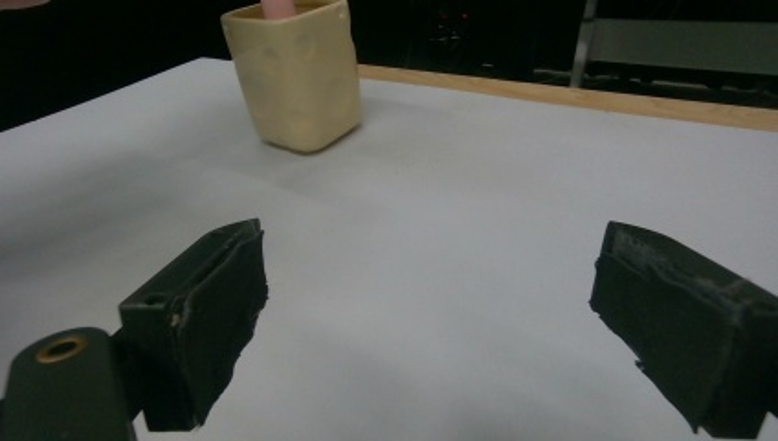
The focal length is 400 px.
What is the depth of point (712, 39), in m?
1.308
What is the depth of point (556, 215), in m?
0.257
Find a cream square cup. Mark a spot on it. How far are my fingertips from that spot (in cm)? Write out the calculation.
Where the fingertips would meet: pixel (420, 243), depth ≈ 11.2 cm
Cream square cup: pixel (296, 78), depth ≈ 30.6 cm
Ahead = object depth − fingertip depth = 30.6 − 11.2 = 19.4 cm
Right of the fingertips ≈ -8.0 cm
Down from the fingertips ≈ -11.5 cm
Total distance = √(ahead² + right² + down²) = √(19.4² + (-8.0)² + (-11.5)²) = 23.9 cm
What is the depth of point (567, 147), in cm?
32.1
